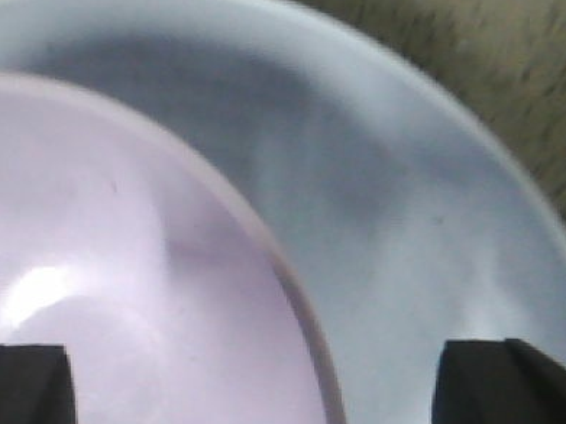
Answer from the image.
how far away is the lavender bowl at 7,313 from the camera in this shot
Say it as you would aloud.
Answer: Seventeen centimetres.
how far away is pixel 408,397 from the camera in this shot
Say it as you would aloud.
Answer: Sixteen centimetres.
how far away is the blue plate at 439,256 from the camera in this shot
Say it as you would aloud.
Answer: Sixteen centimetres.
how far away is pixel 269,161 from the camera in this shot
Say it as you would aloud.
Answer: Seventeen centimetres.
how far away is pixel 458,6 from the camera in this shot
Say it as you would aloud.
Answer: Eighteen centimetres.
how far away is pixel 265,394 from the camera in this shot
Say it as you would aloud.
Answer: Sixteen centimetres.
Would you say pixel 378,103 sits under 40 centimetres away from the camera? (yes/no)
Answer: Yes.
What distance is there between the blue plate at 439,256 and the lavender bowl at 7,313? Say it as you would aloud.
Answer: Ten centimetres.
